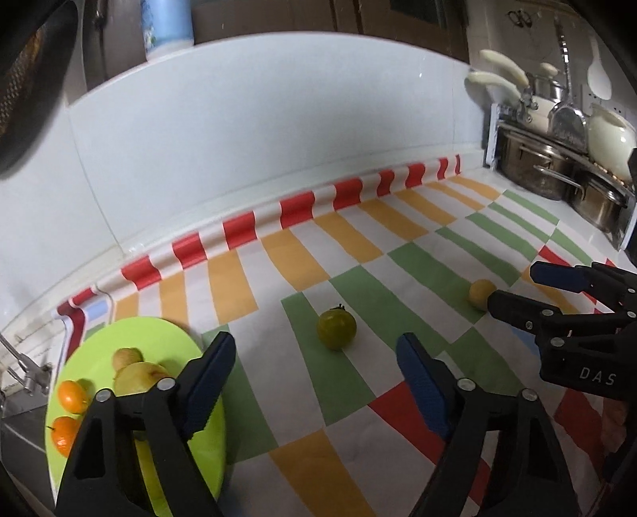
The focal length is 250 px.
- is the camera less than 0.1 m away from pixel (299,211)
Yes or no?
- no
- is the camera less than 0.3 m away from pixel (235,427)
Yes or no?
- yes
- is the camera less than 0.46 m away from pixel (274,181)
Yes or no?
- yes
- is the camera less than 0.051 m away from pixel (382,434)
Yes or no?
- no
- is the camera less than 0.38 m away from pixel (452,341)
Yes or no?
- yes
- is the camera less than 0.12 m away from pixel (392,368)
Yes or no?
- no
